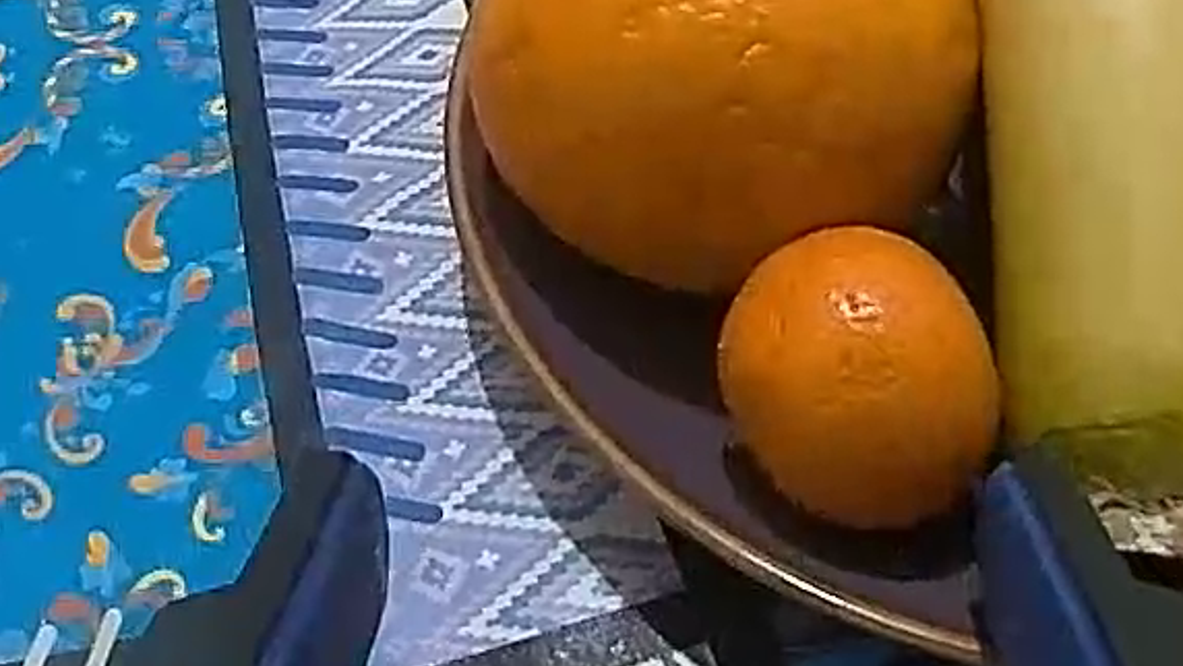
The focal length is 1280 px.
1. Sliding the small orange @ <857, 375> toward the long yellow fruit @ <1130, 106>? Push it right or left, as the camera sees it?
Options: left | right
right
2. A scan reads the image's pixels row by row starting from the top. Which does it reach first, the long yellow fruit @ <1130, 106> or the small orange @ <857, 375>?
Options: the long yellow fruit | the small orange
the long yellow fruit
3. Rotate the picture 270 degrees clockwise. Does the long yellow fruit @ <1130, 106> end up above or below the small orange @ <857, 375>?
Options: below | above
above
